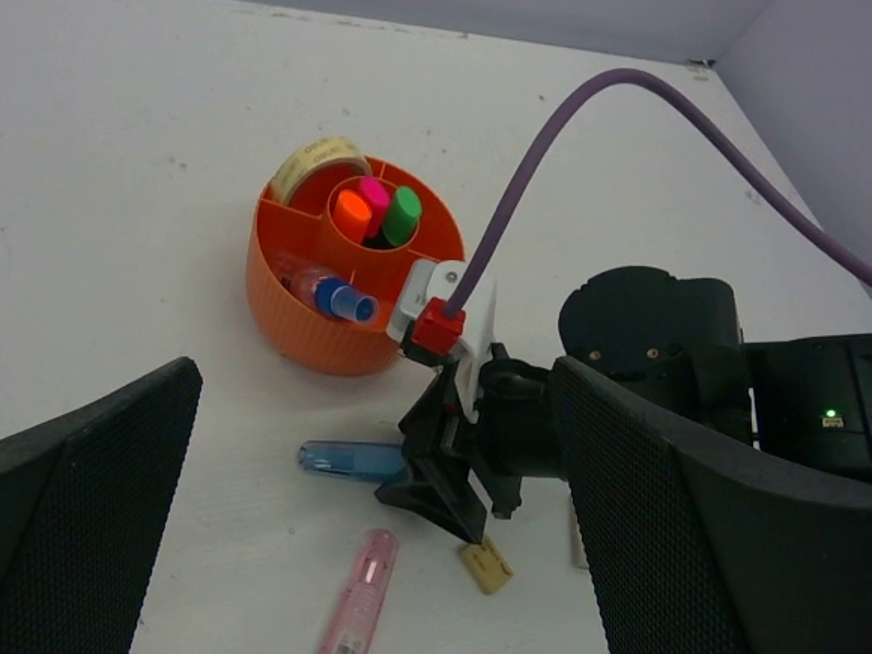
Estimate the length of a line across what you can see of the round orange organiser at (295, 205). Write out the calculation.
Physical span ≈ 16.0 cm
Edges: (279, 349), (399, 169)
Apparent span = √((399 - 279)² + (349 - 169)²) = 216 px
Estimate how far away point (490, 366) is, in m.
0.323
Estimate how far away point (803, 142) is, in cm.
81.9
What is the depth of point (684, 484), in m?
0.082
